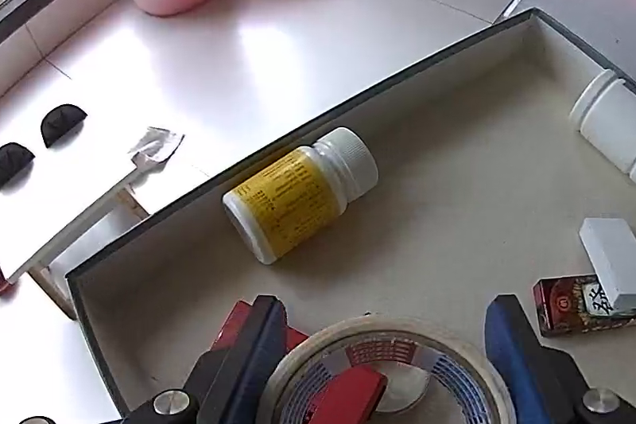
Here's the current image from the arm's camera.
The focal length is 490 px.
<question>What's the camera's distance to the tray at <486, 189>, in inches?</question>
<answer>9.3 inches.</answer>
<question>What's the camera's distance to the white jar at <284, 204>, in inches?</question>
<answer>7.5 inches.</answer>
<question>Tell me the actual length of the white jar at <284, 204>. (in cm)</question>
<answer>6.4 centimetres.</answer>
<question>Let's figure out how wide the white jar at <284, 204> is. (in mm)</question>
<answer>33 millimetres or so.</answer>
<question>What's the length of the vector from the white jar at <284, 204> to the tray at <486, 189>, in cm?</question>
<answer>Estimated: 10.1 centimetres.</answer>
